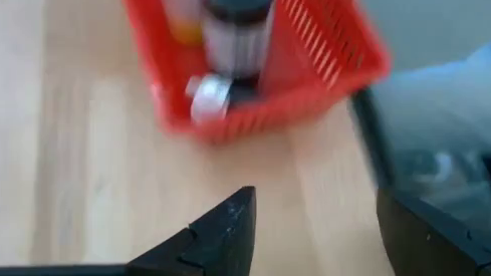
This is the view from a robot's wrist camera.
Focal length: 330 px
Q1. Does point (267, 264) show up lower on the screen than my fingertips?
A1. yes

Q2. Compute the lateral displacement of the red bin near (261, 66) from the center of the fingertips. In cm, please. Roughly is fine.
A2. 2 cm left

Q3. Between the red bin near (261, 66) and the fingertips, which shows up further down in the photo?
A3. the fingertips

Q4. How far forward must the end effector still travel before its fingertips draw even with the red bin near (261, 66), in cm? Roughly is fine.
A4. 9 cm

